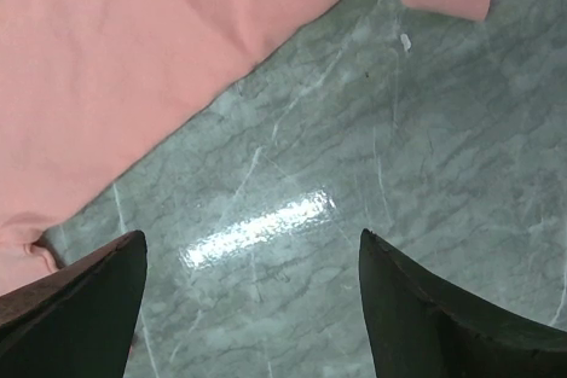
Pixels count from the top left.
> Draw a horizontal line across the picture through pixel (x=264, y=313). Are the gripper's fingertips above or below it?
above
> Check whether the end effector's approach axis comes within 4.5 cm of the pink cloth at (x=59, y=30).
no
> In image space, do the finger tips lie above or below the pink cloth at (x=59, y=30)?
below
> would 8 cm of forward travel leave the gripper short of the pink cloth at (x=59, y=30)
yes
